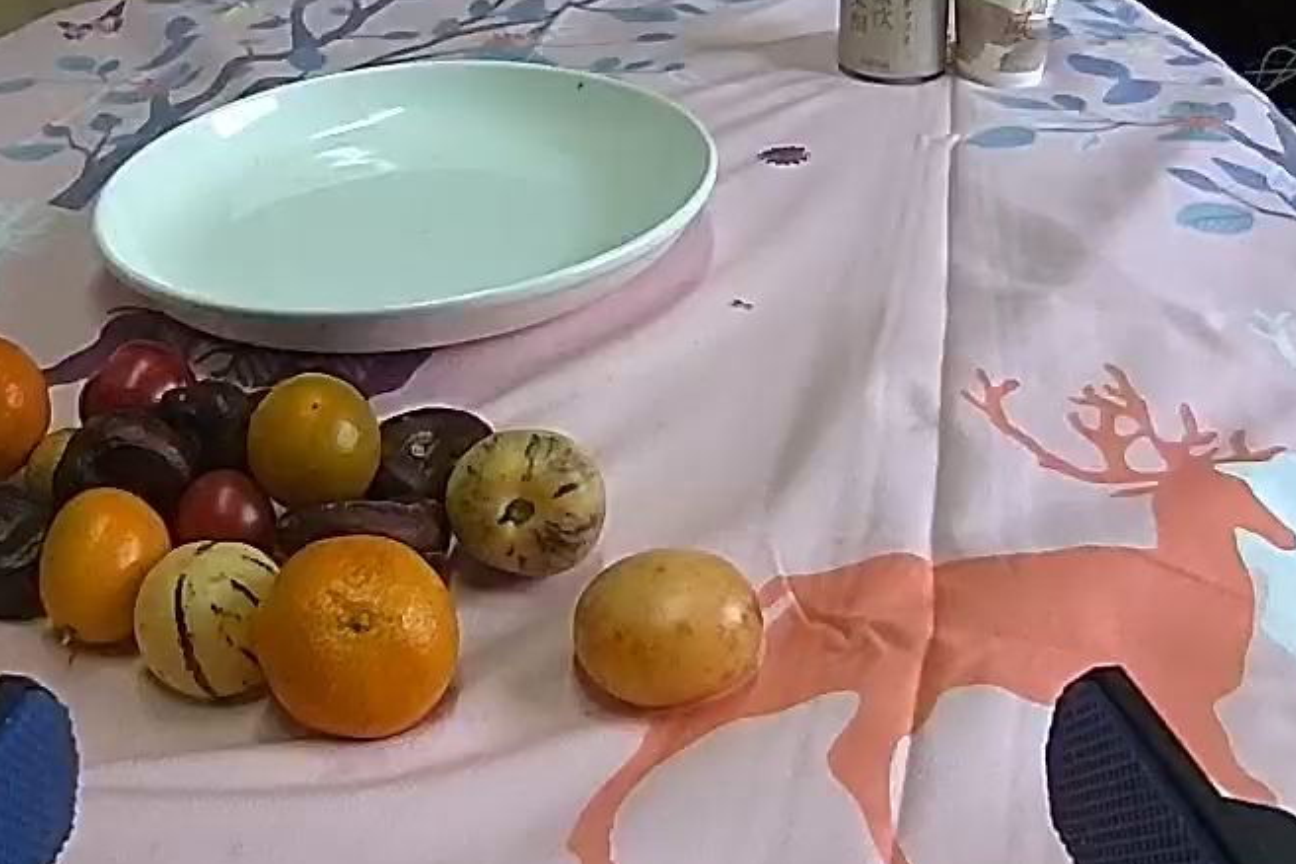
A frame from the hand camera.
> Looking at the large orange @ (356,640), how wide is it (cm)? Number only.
4.6
